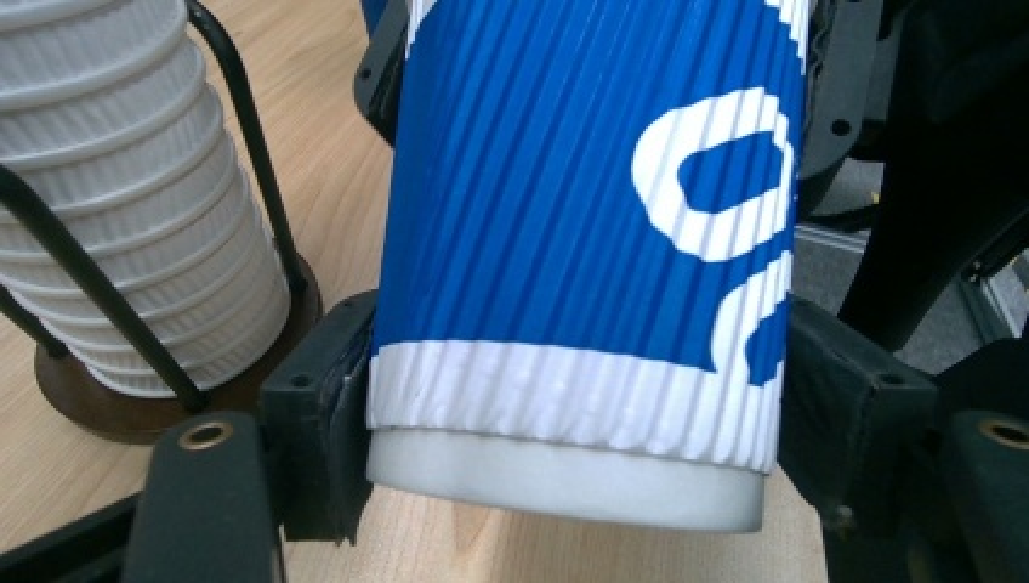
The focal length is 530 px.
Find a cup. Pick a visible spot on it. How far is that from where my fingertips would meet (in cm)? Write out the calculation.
Where the fingertips would meet: at (560, 326), depth ≈ 11.4 cm
Cup: at (581, 346), depth ≈ 6.1 cm
Ahead = object depth - fingertip depth = 6.1 - 11.4 = -5.3 cm
Right of the fingertips ≈ -0.2 cm
Down from the fingertips ≈ -0.1 cm
Straight-line distance = √(ahead² + right² + down²) = √((-5.3)² + (-0.2)² + (-0.1)²) = 5.3 cm
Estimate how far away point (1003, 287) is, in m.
1.275
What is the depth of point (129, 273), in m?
0.152
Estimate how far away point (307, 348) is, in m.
0.077
